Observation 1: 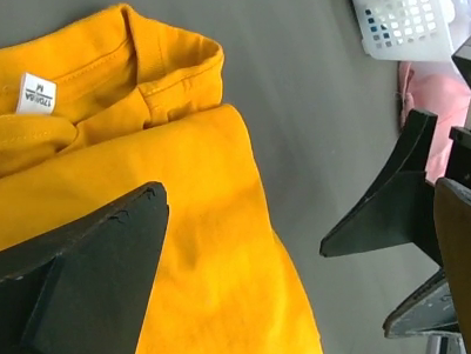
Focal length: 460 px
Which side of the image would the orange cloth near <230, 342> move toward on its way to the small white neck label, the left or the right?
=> left
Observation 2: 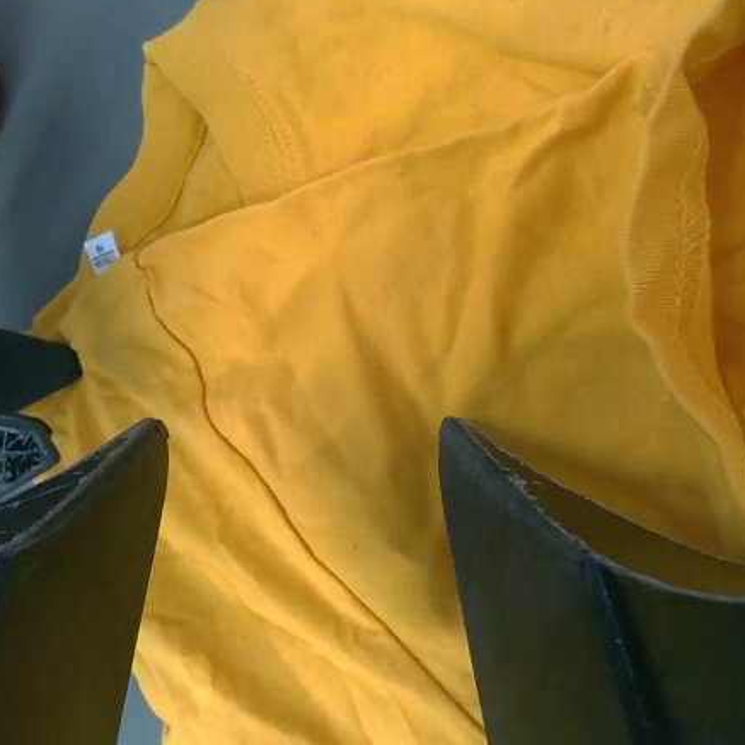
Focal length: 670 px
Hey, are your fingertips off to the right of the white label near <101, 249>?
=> Yes.
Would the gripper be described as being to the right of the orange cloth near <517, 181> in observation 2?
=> No.
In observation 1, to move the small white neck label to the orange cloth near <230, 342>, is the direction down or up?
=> down
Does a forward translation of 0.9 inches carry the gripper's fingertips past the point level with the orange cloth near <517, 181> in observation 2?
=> No.
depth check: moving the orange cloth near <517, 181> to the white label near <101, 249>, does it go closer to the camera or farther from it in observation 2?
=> farther
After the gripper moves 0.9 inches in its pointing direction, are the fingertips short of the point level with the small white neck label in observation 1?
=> Yes.
